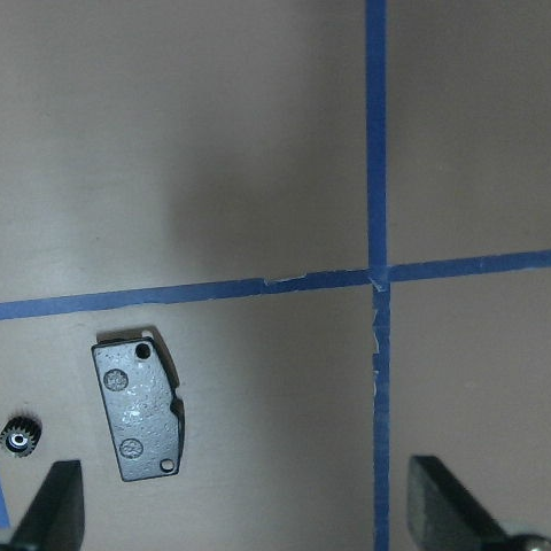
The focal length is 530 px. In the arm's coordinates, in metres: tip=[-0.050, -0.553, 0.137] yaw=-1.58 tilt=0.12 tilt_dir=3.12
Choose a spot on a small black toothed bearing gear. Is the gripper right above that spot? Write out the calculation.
Small black toothed bearing gear: at (22, 431)
Going straight down, the gripper lands at: (224, 318)
Error right in the picture ≈ -0.117 m
Error up in the picture ≈ -0.063 m
Picture right, in the arm's axes = (cos(yaw), sin(yaw)) = (cos(-1.58), sin(-1.58)) = (-0.009, -1.000)
Picture up, in the arm's axes = (-sin(yaw), cos(yaw)) = (1.000, -0.009)
Move = error right × picture right + error up × picture up = -0.117 × (-0.009, -1.000) + (-0.063) × (1.000, -0.009) = (-0.062, 0.118) m
New position = tip + move = (-0.050, -0.553) + (-0.062, 0.118) = (-0.112, -0.435) m
Length of the move = √((-0.062)² + 0.118²) = 0.133 m
Lined up (within 0.02 m)? 0.133 ≥ 0.02, so no
